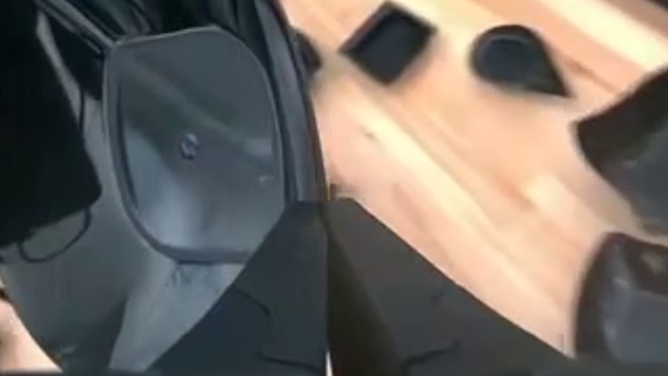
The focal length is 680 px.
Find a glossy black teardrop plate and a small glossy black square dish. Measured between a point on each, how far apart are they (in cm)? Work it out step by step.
Glossy black teardrop plate: pixel (664, 310), depth: about 35.4 cm
Small glossy black square dish: pixel (385, 44), depth: about 54.9 cm
Offset in the image plane: about 19.5 cm
Depth offset = 54.9 - 35.4 = 19.5 cm
Straight-line distance = sqrt(offset in the image plane^2 + depth offset^2) = sqrt(19.5^2 + 19.5^2) = 27.6 cm
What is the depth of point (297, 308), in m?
0.07
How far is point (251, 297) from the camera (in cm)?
7.1
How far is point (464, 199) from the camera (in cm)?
46.1
